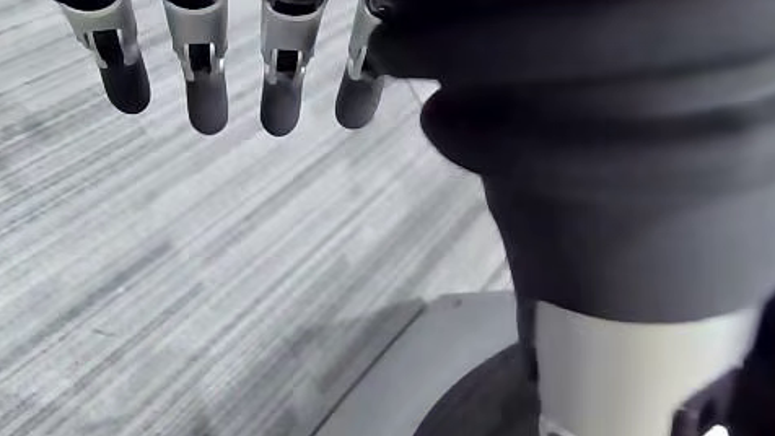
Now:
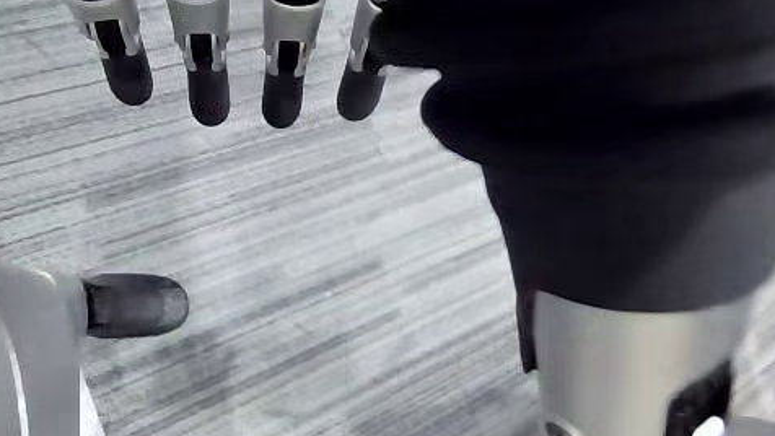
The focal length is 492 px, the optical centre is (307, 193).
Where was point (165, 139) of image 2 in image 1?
out of view
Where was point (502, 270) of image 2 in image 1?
[293, 217]
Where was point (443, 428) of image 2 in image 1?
[273, 378]
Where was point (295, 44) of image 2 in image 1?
on the gripper
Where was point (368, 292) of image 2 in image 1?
[166, 275]
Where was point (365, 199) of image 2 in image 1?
[141, 184]
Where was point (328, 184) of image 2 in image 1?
[94, 179]
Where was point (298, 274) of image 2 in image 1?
[82, 279]
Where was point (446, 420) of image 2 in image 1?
[274, 370]
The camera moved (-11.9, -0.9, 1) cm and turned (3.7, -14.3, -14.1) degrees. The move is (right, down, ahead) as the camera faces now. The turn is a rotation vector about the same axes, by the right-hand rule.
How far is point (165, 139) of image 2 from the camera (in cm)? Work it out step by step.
Same point in image 1: out of view, so can't triangulate
Estimated depth ≈ 55.0 cm
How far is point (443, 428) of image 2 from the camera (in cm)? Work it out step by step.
Same point in image 1: (273, 378)
Lens distortion: small
Corrected for the turn = (273, 378) rotated by (-3.7, 14.3, 14.1) degrees = (346, 416)
Shift in x = 346 − 443 = -97 px
Pixels from centre = 346 − 307 = 39 px
Depth = (focal length × move right − pixels from centre × move ahead) / shift = (492 × (-11.9) − 39 × 1) / (-97) = (-5854.8 − 39) / (-97) = -5893.8 / (-97) = 60.8 cm
